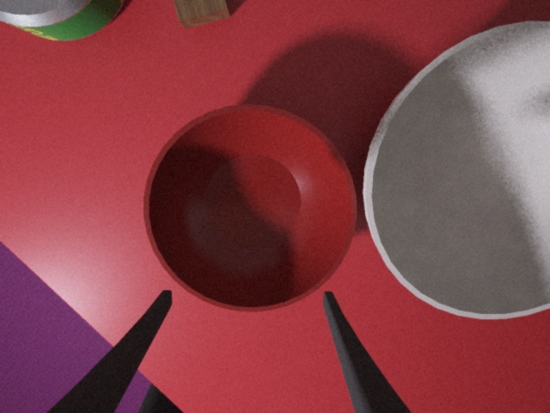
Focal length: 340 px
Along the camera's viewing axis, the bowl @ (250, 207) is 21.8 centimetres out.
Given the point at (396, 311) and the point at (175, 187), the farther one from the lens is the point at (396, 311).
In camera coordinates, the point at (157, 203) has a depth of 18.8 centimetres.
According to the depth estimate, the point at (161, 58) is 20.1 centimetres from the camera.
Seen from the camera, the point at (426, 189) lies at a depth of 21.7 centimetres.
